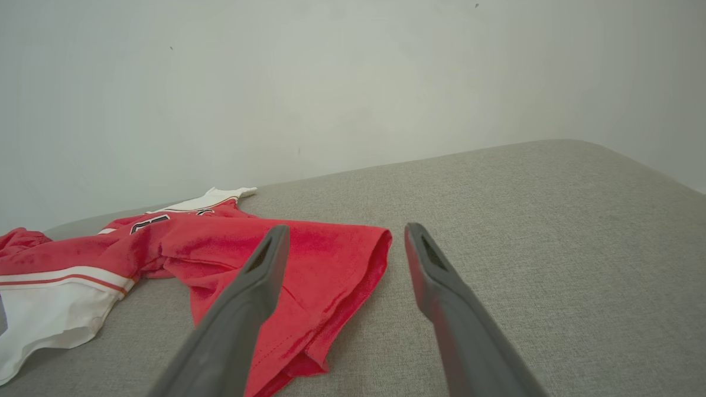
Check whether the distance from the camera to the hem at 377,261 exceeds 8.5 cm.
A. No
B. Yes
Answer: B
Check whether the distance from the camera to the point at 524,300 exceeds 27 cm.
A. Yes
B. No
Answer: B
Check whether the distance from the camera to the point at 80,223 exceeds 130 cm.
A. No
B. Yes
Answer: A
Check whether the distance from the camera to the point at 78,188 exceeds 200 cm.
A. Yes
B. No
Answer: B
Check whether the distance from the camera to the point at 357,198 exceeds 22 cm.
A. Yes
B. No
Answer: A
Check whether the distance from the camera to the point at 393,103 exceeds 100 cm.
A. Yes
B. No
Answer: B
